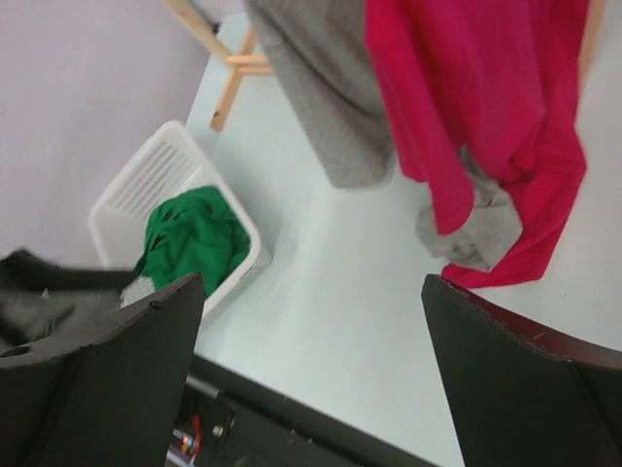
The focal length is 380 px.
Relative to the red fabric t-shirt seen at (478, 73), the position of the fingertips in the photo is lower.
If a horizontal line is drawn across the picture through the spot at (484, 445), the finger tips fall above it.
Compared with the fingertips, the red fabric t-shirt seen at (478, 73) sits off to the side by 119 millimetres to the right.
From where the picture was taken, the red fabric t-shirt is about 272 millimetres away.
